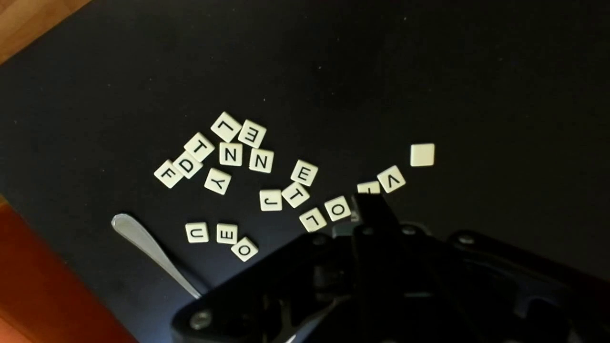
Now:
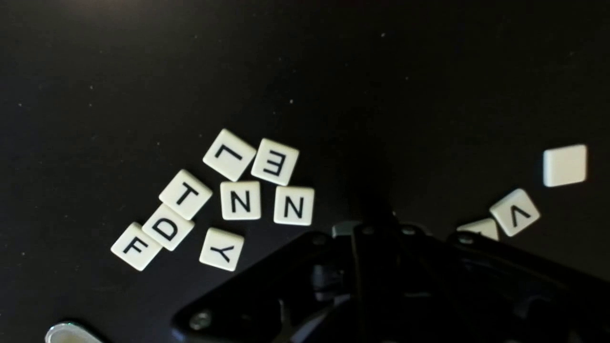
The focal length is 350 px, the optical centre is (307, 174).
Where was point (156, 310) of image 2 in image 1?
[176, 212]
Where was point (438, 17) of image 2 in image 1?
[351, 62]
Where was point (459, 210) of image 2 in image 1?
[358, 174]
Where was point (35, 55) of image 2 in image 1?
[121, 59]
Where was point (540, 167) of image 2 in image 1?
[408, 154]
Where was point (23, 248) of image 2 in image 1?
[103, 167]
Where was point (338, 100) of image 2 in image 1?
[291, 102]
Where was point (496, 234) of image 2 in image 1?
[379, 190]
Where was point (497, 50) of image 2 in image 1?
[384, 84]
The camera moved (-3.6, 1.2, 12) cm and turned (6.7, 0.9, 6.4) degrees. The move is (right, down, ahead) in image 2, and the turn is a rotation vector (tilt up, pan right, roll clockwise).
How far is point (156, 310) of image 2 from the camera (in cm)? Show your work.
In image 1: (176, 212)
Lens distortion: small
Without the rotation = (176, 212) rotated by (-6.7, -0.9, -6.4) degrees = (174, 270)
Shift in y = 270 − 310 = -40 px
Pixels from centre = 270 − 174 = 96 px
Depth = (focal length × move down − pixels from centre × move ahead) / shift = (350 × 1.2 − 96 × 12) / (-40) = (420 − 1152) / (-40) = -732 / (-40) = 18.3 cm
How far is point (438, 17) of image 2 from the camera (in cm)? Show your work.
In image 1: (351, 62)
Lens distortion: small
Without the rotation = (351, 62) rotated by (-6.7, -0.9, -6.4) degrees = (334, 102)
Shift in x = 334 − 438 = -104 px
Pixels from centre = 334 − 307 = 27 px
Depth = (focal length × move right − pixels from centre × move ahead) / shift = (350 × (-3.6) − 27 × 12) / (-104) = (-1260 − 324) / (-104) = -1584 / (-104) = 15.2 cm
